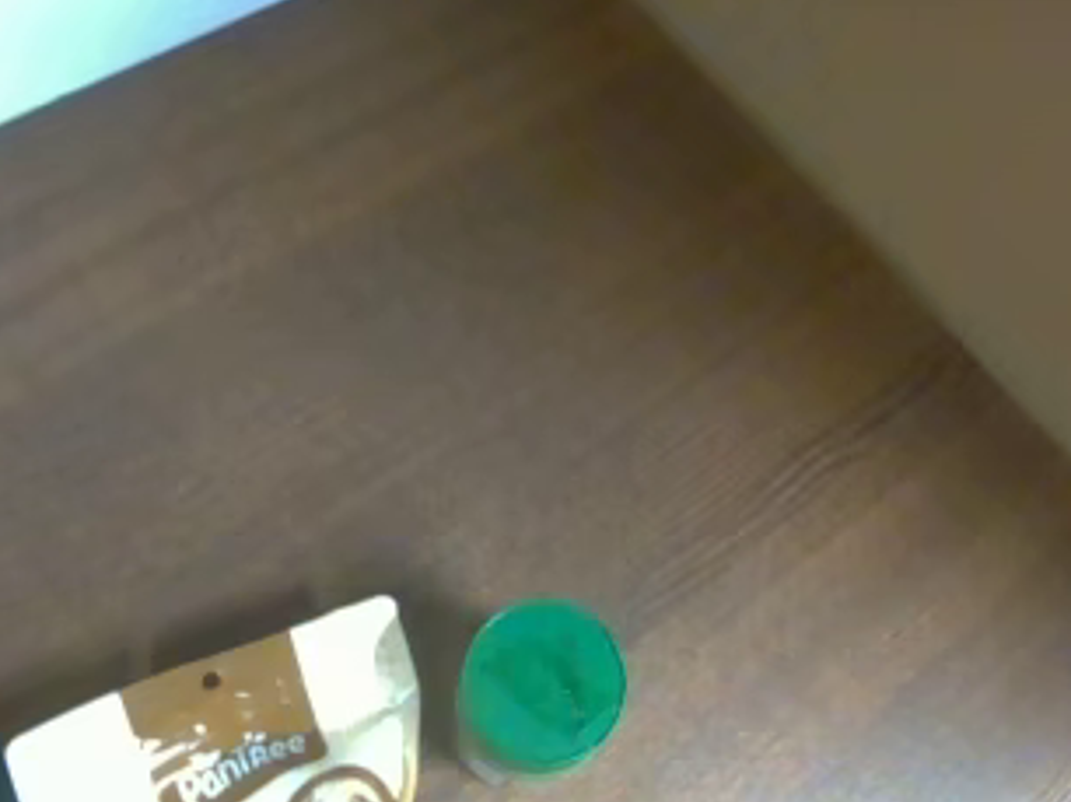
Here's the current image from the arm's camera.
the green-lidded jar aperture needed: 6.5 centimeters
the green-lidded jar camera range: 45.2 centimeters
